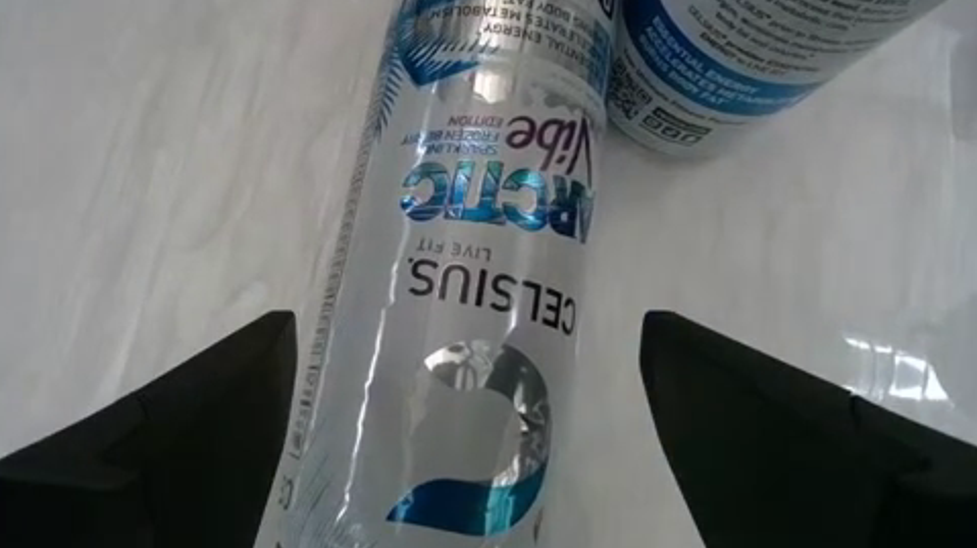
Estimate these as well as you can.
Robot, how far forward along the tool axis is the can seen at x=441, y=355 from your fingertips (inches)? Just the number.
0.3
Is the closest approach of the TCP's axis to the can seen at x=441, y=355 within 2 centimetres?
Yes
